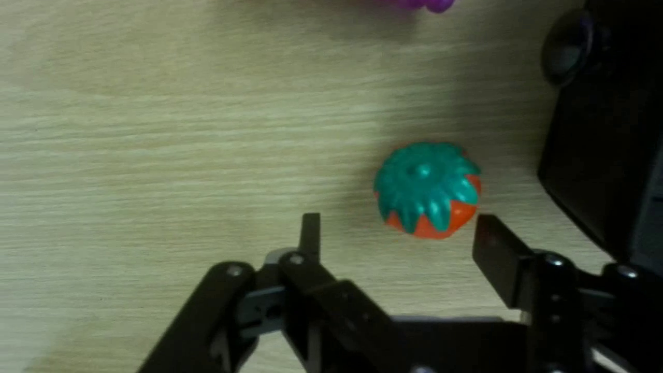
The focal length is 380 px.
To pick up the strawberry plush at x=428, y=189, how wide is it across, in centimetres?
roughly 4.7 centimetres
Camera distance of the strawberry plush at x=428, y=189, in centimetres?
I'd estimate 16.5 centimetres.
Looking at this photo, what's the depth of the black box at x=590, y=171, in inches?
Roughly 5.0 inches from the viewpoint.
